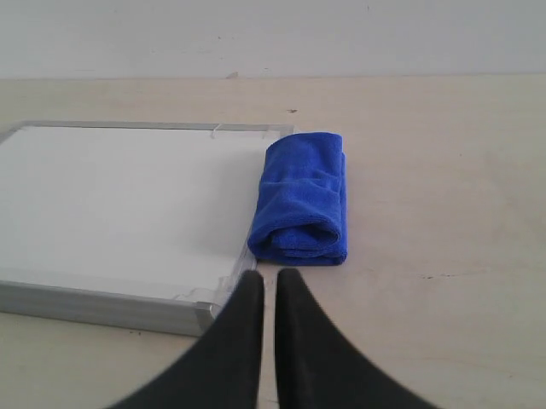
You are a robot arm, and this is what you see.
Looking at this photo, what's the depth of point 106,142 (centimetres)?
55.7
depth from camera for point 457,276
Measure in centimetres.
32.7
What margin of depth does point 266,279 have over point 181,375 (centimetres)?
4.0
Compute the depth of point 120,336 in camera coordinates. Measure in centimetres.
31.6
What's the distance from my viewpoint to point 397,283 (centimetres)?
32.7
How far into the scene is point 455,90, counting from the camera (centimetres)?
58.9
